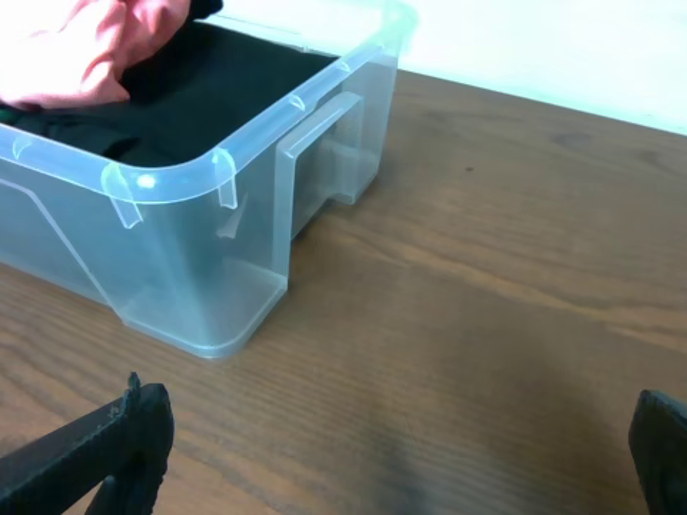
- my fingertips and the pink cloth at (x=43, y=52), less than 20 cm apart? Write 1 for yes and 0 for no.
- 0
